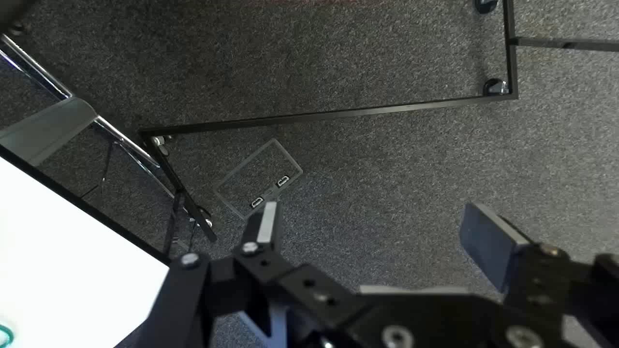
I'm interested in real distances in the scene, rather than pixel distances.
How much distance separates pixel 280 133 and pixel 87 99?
2.247 feet

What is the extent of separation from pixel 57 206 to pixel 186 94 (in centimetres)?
76.2

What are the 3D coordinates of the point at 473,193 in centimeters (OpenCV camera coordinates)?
(89.7, 10.7, 176.1)

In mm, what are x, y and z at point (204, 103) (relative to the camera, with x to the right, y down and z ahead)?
(-371, -260, 1231)

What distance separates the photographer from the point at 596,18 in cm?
153.6

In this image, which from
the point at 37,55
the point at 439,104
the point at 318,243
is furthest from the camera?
the point at 318,243

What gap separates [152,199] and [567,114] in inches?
80.69

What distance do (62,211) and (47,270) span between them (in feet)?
0.39

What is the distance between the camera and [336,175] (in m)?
1.50

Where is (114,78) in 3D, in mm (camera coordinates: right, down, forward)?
(-648, -324, 1128)

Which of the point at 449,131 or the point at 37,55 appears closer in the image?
the point at 37,55

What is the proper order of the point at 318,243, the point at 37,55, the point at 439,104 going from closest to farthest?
the point at 37,55 < the point at 439,104 < the point at 318,243

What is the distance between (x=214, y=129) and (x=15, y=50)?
57.7 centimetres

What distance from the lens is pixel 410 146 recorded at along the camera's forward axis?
1.54 meters

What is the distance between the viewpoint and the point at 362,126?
144.0cm

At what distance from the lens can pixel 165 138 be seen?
119.3 cm

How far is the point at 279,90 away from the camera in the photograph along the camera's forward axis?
4.212 ft

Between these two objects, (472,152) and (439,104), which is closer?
(439,104)

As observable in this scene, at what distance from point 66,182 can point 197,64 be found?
651 mm

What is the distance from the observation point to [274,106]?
1.30 m

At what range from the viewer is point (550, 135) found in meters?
1.74

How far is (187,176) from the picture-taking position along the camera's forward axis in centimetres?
132.7

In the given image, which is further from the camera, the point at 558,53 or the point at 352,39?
the point at 558,53
